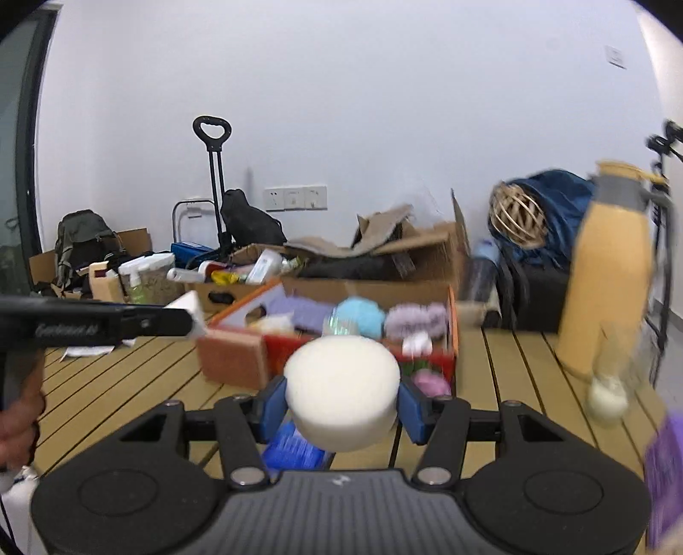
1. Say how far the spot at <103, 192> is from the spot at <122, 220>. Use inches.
10.1 inches
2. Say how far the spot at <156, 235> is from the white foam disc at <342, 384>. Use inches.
62.6 inches
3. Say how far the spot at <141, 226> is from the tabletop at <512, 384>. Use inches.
66.3 inches
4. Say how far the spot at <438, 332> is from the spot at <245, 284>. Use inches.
14.5 inches
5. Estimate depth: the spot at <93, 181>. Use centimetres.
134.3 centimetres
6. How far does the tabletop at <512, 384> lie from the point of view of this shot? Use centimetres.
36.8 centimetres
